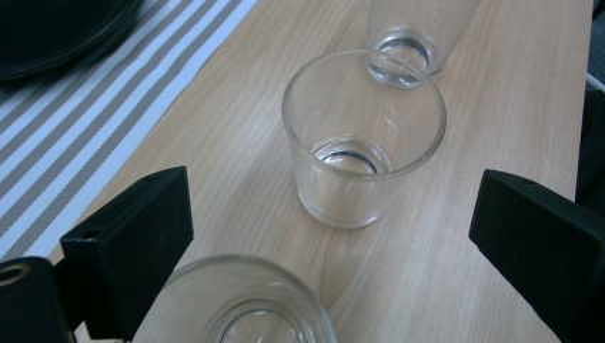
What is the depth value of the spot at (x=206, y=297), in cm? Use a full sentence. Measured from the camera, the spot at (x=206, y=297) is 18.3 cm away.
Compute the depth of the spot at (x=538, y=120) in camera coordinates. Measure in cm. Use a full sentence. Along the camera's viewing axis, the spot at (x=538, y=120) is 23.3 cm out.
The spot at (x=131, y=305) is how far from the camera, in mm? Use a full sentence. Measured from the camera, the spot at (x=131, y=305) is 66 mm away.
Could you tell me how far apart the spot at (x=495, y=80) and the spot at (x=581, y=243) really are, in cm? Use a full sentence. distance from the spot at (x=495, y=80) to the spot at (x=581, y=243) is roughly 23.3 cm
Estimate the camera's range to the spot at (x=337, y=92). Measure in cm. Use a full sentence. The spot at (x=337, y=92) has a depth from the camera of 18.1 cm.
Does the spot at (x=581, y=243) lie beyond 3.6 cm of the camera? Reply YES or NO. YES
